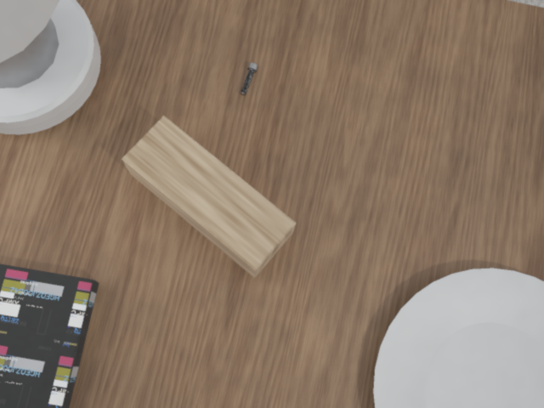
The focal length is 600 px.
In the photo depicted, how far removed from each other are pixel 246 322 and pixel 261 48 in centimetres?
26.0

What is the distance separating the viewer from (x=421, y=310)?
0.50 metres

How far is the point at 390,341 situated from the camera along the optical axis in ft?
1.61

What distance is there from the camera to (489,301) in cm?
50.7

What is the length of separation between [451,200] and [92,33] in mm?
357

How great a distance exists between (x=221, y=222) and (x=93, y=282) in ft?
0.39

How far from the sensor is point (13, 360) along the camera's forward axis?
1.540 ft

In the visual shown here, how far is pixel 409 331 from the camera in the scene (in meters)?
0.49

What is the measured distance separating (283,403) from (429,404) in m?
0.12

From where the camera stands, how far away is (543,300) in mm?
506

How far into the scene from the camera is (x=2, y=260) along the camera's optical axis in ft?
1.67

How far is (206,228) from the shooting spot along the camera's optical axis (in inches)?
18.95

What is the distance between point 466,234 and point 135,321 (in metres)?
0.30

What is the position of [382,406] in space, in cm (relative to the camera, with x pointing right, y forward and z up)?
(8.7, 47.6, -16.1)

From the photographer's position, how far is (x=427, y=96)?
568 millimetres

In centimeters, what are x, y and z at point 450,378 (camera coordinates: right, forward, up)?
(14.8, 49.5, -14.4)

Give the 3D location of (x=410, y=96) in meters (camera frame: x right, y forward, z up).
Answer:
(0.131, 0.567, 0.102)
